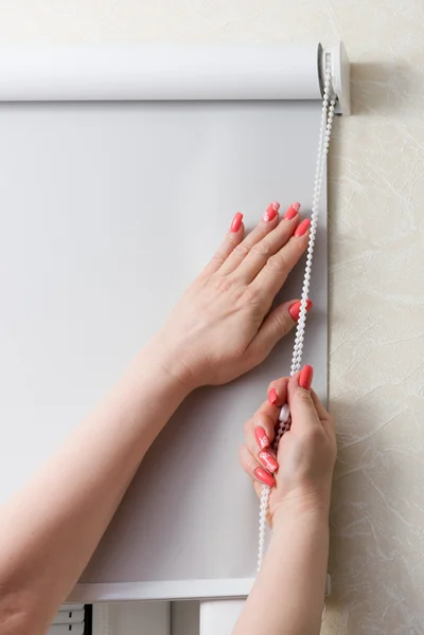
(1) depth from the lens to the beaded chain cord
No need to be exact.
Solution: 1.03 meters
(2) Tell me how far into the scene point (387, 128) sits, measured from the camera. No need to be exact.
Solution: 1.06 meters
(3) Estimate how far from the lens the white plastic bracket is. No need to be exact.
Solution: 1.02 meters
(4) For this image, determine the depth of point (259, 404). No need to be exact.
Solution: 1.03 meters
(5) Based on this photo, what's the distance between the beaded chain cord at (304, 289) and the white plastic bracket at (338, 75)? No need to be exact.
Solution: 0.19 meters
